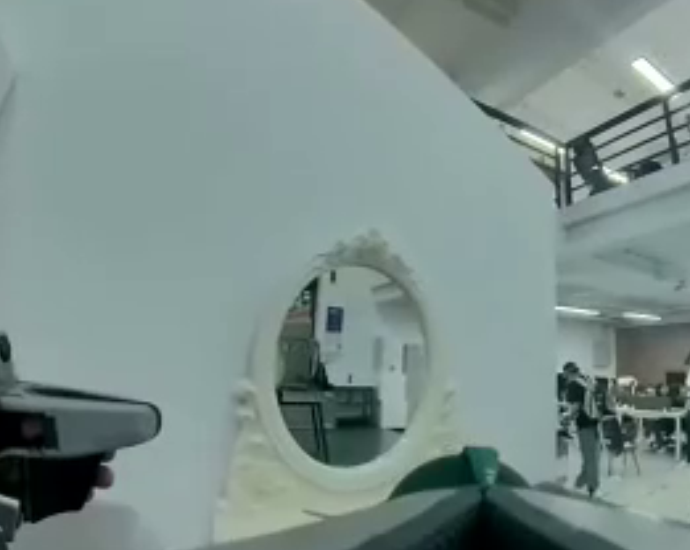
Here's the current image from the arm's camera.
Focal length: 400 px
lens-to-surface at (x=540, y=70) distance:
4261 millimetres
lens-to-surface at (x=617, y=138) distance:
3061 millimetres
lens-to-surface at (x=537, y=56) distance:
4258 millimetres
lens-to-surface at (x=189, y=458) distance:
941 millimetres
lens-to-surface at (x=212, y=487) distance:
944 millimetres
lens-to-surface at (x=270, y=424) distance:
1003 millimetres
